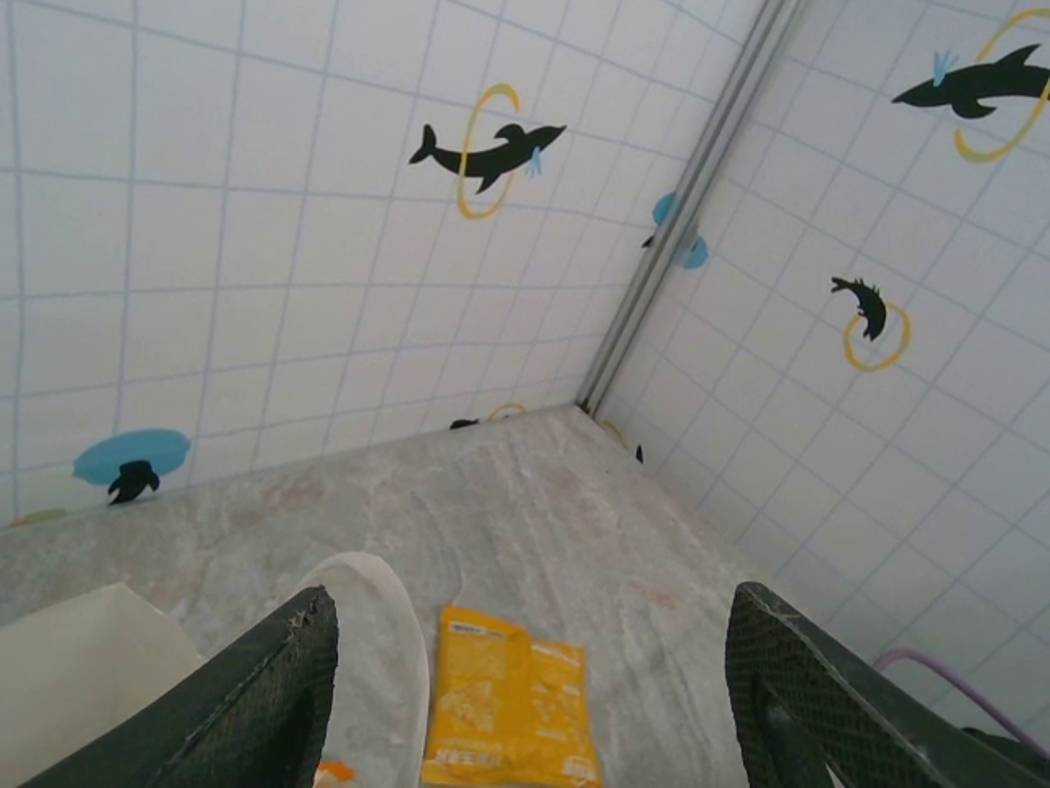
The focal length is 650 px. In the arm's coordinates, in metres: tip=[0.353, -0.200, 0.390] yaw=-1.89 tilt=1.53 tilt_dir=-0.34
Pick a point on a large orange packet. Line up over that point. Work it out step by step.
Large orange packet: pixel (512, 723)
Going straight down, the gripper lands: below the picture
Gap right in the picture ≈ 0.115 m
Gap up in the picture ≈ 0.222 m
Picture right, in the arm's axes = (cos(yaw), sin(yaw)) = (cos(-1.89), sin(-1.89)) = (-0.314, -0.949)
Picture up, in the arm's axes = (-sin(yaw), cos(yaw)) = (0.949, -0.314)
Move = gap right * picture right + gap up * picture up = 0.115 * (-0.314, -0.949) + 0.222 * (0.949, -0.314) = (0.175, -0.179) m
New position = tip + move = (0.353, -0.200) + (0.175, -0.179) = (0.528, -0.379) m
Distance to move = sqrt(0.175^2 + (-0.179)^2) = 0.250 m
Lined up already (within 0.02 m)? 0.250 >= 0.02, so no
